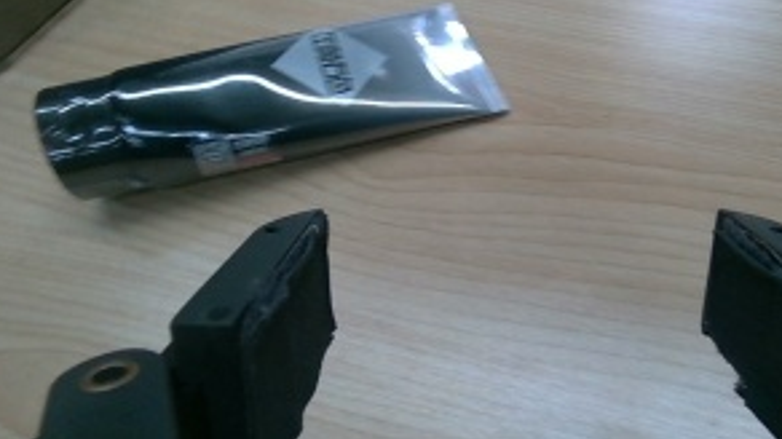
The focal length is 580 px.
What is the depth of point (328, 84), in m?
0.197
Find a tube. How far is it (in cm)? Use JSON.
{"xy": [263, 97], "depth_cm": 19.0}
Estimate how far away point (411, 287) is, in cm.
17.3
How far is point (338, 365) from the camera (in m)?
0.161
